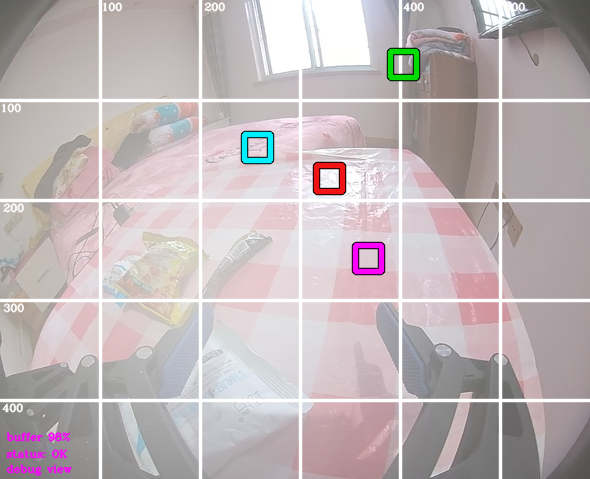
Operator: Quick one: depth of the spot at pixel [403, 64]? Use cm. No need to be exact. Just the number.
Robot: 154
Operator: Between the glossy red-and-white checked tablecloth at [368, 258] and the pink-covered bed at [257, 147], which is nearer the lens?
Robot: glossy red-and-white checked tablecloth
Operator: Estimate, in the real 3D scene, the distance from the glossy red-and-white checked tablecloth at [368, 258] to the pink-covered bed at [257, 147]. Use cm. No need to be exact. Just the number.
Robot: 88
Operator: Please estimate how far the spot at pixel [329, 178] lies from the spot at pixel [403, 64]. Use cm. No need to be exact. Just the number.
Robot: 229
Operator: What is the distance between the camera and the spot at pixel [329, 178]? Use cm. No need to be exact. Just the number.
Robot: 36
